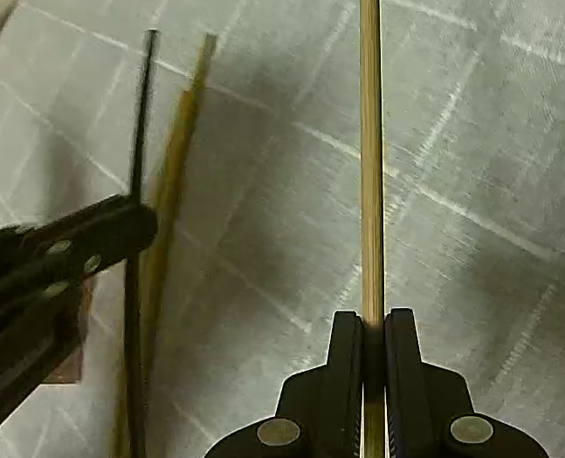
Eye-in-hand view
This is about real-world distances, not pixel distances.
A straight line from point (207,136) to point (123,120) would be 76 mm long.
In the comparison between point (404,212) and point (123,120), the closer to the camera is point (404,212).
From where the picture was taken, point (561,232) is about 174 mm away.
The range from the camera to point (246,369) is 237 mm.
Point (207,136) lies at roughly 277 mm from the camera.
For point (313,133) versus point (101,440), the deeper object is point (101,440).
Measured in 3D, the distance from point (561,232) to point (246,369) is 146 mm.
